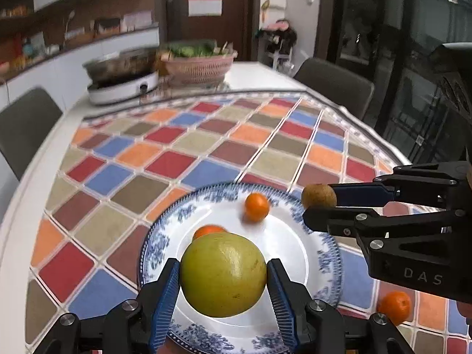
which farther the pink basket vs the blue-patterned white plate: The pink basket.
